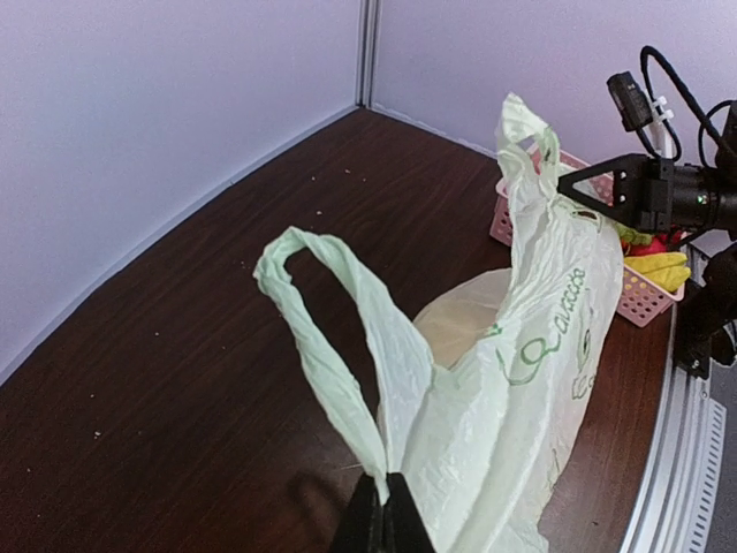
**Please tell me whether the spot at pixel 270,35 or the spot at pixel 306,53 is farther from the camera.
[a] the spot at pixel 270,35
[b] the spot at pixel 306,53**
b

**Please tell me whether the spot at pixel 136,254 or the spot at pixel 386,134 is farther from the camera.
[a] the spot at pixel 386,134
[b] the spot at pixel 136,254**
a

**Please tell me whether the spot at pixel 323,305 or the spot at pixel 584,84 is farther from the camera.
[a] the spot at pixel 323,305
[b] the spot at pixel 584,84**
b

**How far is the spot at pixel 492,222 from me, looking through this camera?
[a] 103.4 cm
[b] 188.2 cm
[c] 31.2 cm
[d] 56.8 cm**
d

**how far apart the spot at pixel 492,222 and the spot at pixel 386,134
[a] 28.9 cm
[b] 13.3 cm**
a

